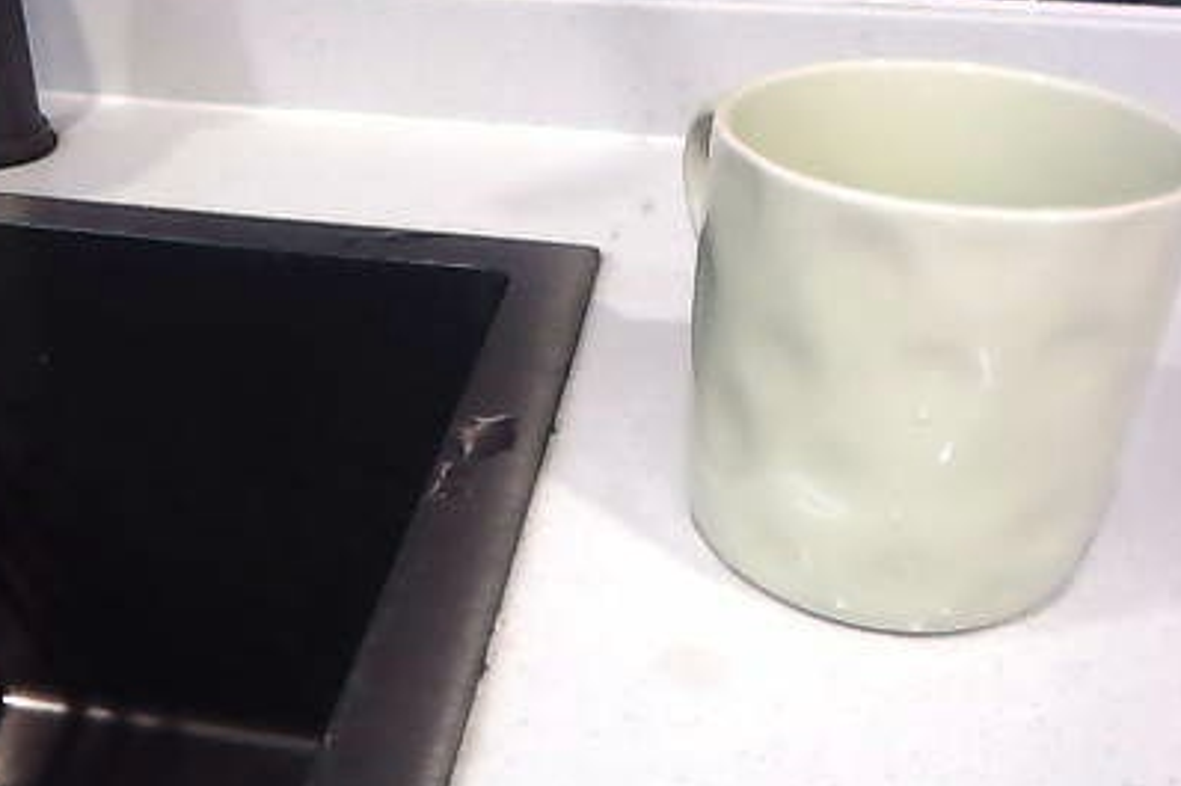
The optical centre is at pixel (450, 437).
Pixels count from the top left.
- Suppose the camera sits at the origin with axes x right, y down, z forward. Where, in millimeters, is the mug?
= (82, -32, 224)
